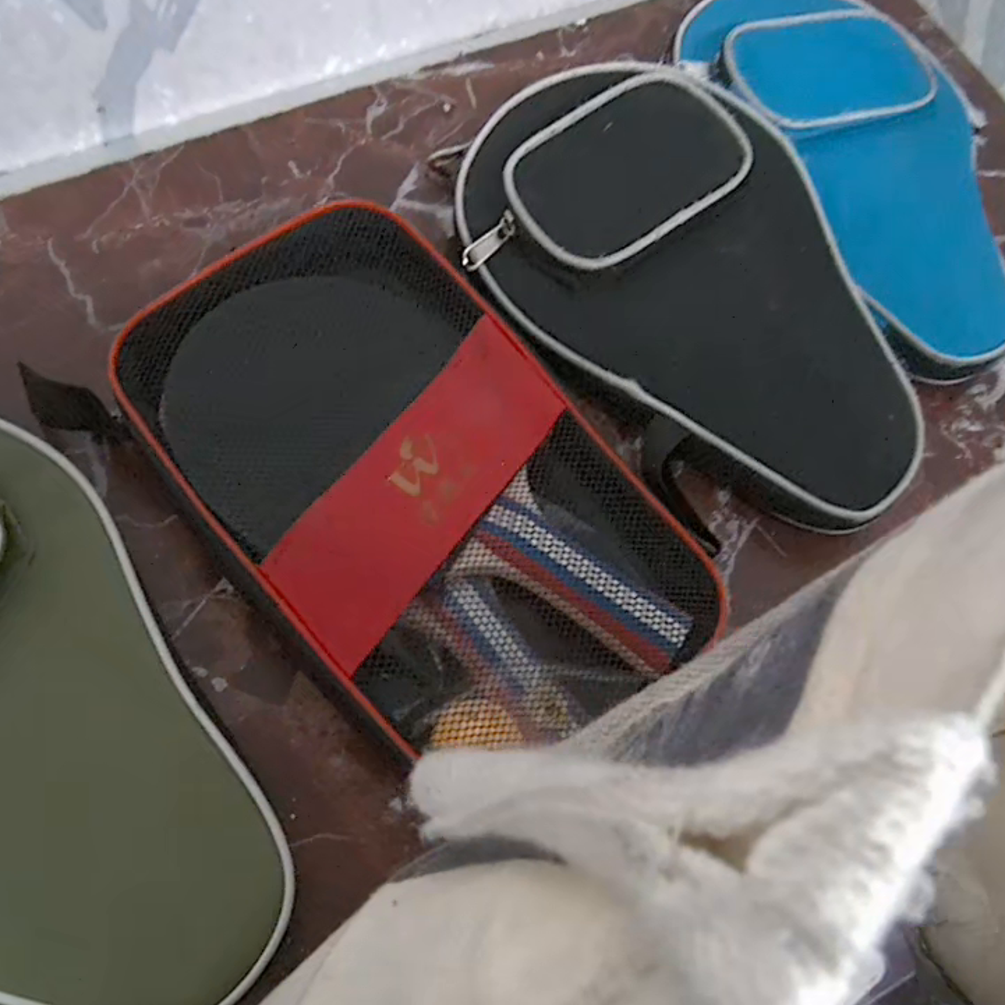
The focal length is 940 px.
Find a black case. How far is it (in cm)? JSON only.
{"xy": [633, 204], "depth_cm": 49.2}
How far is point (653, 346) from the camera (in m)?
0.478
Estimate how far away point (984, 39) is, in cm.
72.6
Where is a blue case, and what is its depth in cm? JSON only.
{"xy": [800, 48], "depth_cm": 57.7}
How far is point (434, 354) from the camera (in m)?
0.446
